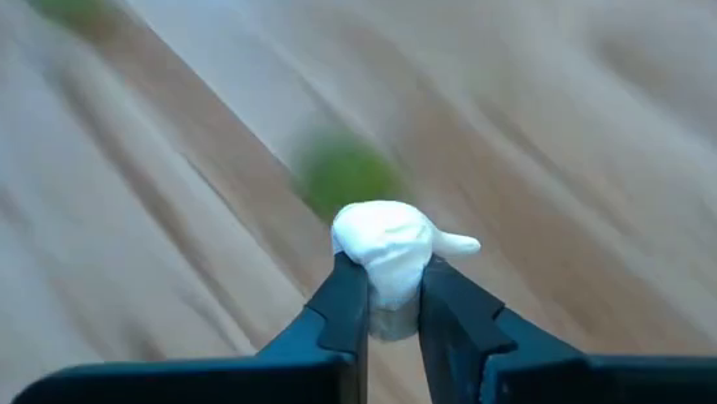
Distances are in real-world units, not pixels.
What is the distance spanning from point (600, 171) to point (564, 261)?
0.042 metres

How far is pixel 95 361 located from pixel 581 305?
0.298m

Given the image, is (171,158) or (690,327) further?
(171,158)

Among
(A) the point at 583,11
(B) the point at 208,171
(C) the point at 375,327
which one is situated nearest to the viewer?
(C) the point at 375,327

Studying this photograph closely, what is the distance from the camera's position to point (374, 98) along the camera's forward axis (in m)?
0.219

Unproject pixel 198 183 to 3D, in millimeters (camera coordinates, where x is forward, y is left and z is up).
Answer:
(258, 98, 12)

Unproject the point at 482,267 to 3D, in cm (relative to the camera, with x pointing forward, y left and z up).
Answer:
(19.6, -5.8, -3.1)

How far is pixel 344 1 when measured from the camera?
22.8 centimetres

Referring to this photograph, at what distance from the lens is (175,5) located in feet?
0.891

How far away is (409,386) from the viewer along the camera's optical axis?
206mm

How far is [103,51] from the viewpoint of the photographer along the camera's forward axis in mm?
293

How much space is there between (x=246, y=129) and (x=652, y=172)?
8.04 inches

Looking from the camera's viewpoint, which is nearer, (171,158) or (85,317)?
(171,158)

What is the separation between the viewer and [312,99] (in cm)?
23.2

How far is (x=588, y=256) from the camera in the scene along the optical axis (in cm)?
18.1

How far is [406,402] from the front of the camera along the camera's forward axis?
0.677 feet

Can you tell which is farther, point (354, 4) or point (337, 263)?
point (354, 4)

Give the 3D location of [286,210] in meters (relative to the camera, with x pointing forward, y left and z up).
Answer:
(0.235, 0.040, -0.005)

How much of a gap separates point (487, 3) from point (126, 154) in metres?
0.239

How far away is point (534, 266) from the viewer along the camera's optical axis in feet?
0.618

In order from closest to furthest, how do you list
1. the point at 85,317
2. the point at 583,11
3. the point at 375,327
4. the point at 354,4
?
the point at 375,327 < the point at 583,11 < the point at 354,4 < the point at 85,317

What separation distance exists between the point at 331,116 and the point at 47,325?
0.257 meters

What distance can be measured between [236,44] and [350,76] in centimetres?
7.9
